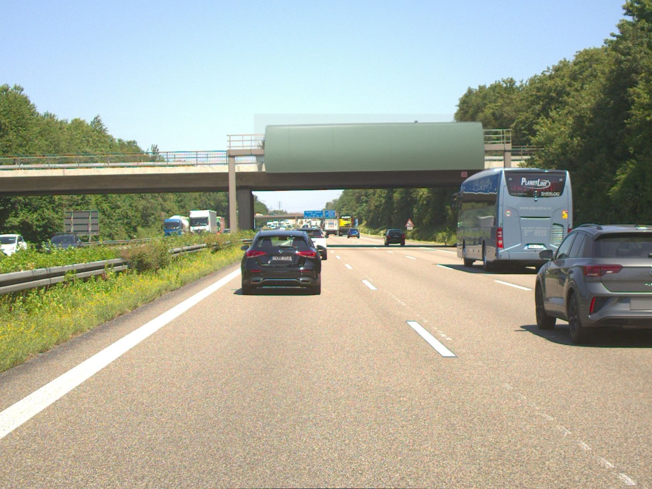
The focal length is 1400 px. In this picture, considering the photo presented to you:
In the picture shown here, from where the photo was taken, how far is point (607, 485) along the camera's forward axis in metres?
8.37

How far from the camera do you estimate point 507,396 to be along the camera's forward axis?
12683 mm

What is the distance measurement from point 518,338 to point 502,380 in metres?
5.31

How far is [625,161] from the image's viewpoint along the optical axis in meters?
78.7

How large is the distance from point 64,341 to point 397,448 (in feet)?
26.8

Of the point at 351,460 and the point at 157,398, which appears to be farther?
the point at 157,398

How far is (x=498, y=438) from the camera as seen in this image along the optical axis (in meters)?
10.1

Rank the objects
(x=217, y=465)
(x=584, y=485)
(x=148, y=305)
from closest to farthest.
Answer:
(x=584, y=485) < (x=217, y=465) < (x=148, y=305)

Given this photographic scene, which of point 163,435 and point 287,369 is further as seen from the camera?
point 287,369

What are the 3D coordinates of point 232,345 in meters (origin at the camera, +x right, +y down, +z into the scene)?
(-1.20, 1.29, 17.97)

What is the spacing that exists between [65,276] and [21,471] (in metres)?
17.9

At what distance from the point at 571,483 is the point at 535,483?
24 centimetres

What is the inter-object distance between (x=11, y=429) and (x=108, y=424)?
0.74m

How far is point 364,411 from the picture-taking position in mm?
11575

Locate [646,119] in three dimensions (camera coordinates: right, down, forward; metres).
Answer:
(15.46, -5.99, 67.47)

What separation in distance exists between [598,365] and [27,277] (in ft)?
34.0

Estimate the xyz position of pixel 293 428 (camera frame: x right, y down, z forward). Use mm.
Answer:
(-243, 1370, 10436)

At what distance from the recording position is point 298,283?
95.2ft

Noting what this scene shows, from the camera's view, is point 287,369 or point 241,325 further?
point 241,325

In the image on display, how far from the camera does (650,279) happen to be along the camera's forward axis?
16.0 meters

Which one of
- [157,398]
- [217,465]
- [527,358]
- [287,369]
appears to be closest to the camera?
[217,465]

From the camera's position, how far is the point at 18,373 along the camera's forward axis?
47.9ft

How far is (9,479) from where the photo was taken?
8.47 meters
